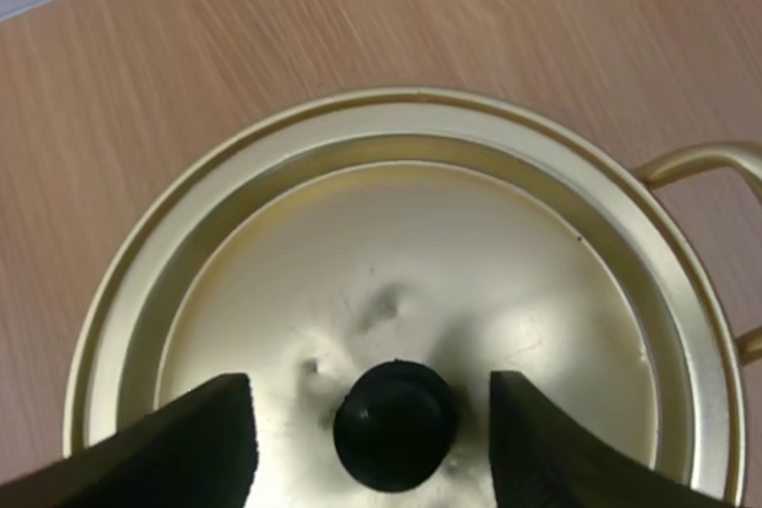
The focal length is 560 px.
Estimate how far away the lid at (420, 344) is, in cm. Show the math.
Actual size ≈ 16.8 cm
Endpoints: (80, 344), (730, 344)
Size in pixels = 730 − 80 = 650 px
Distance = focal length × actual size ÷ size in pixels = 560 × 16.8 ÷ 650 = 14.5 cm
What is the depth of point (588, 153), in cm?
14.5
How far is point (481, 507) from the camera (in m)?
0.14
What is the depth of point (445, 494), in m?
0.14
